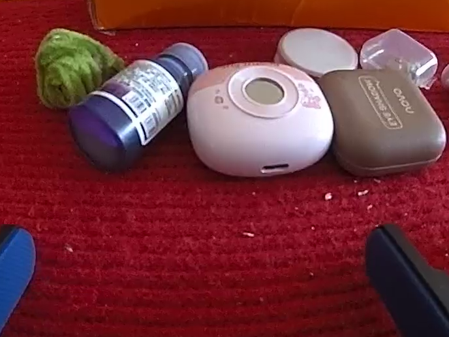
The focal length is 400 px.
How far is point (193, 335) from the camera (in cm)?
10.7
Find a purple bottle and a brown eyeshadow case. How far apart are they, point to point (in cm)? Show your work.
Purple bottle: at (119, 117), depth ≈ 13.6 cm
Brown eyeshadow case: at (387, 129), depth ≈ 14.5 cm
Gap across the image ≈ 10.2 cm
Depth gap = 14.5 − 13.6 = 0.9 cm
Distance = √(gap across the image² + depth gap²) = √(10.2² + 0.9²) = 10.2 cm
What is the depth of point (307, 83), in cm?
15.4
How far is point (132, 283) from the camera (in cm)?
11.9
